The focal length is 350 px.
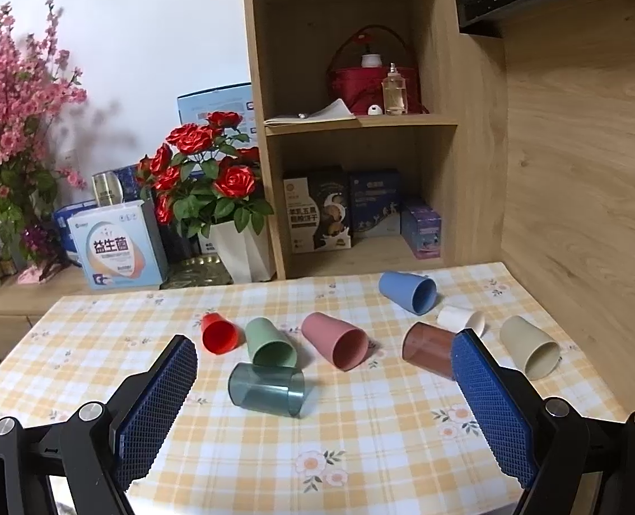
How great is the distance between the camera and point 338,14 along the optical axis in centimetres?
81.5

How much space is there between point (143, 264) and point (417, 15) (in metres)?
1.017

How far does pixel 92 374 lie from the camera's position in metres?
0.531

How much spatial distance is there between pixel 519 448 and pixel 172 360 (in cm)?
9.8

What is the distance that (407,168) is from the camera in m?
1.037

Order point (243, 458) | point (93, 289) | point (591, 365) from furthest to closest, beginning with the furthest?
point (93, 289) → point (591, 365) → point (243, 458)

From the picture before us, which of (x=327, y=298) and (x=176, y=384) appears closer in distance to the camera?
(x=176, y=384)

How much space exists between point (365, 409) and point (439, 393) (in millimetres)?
111

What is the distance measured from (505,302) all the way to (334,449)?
1.529 ft

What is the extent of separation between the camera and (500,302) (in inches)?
25.18

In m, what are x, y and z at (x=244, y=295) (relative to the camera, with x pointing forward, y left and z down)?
(0.775, 0.165, 0.087)

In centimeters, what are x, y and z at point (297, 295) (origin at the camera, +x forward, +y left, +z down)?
(75.4, 4.3, 8.3)

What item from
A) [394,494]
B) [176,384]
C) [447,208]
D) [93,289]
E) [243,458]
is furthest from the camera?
[93,289]

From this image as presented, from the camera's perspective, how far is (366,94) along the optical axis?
2.644 feet

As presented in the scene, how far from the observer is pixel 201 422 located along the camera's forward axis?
0.443 meters

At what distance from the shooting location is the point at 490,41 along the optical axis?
22.69 inches

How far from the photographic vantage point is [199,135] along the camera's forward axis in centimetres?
62.0

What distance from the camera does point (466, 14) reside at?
534mm

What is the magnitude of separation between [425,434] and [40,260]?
139.8 centimetres

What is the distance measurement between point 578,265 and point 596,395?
0.748 ft

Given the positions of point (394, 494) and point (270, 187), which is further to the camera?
point (270, 187)

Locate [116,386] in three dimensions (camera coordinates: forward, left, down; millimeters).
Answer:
(510, 356, 230)
